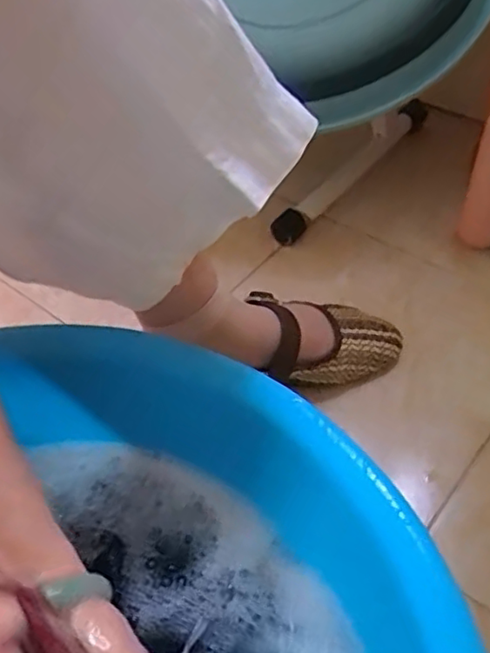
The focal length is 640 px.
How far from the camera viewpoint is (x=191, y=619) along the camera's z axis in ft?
1.296

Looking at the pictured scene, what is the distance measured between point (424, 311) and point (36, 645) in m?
0.489

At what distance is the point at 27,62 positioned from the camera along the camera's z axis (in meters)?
0.299

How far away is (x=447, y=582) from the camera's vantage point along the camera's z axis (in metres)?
0.300

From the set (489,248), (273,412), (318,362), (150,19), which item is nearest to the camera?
(150,19)

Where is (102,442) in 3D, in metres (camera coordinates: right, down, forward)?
(-0.104, 0.085, 0.463)

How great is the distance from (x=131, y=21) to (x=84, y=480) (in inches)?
11.89

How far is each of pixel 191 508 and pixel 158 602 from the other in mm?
65

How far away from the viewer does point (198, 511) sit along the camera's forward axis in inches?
17.15

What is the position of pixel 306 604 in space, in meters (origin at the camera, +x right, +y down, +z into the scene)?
(0.038, 0.172, 0.385)

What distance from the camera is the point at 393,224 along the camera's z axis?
74.2 centimetres

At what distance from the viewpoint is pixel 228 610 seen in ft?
1.303

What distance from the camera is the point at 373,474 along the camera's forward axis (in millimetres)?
345

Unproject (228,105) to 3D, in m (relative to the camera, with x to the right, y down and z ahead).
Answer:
(-0.008, -0.105, 0.310)

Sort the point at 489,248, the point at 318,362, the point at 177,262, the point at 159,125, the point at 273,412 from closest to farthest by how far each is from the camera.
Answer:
1. the point at 159,125
2. the point at 273,412
3. the point at 177,262
4. the point at 318,362
5. the point at 489,248

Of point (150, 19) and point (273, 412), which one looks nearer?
point (150, 19)

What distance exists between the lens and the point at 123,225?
0.382m

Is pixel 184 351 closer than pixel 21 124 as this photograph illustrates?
No

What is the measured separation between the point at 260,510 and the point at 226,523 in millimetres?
26

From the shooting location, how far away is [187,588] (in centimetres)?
40.9

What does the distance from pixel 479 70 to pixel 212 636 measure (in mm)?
743

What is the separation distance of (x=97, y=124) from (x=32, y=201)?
7.1 cm

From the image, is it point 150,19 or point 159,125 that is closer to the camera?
point 150,19
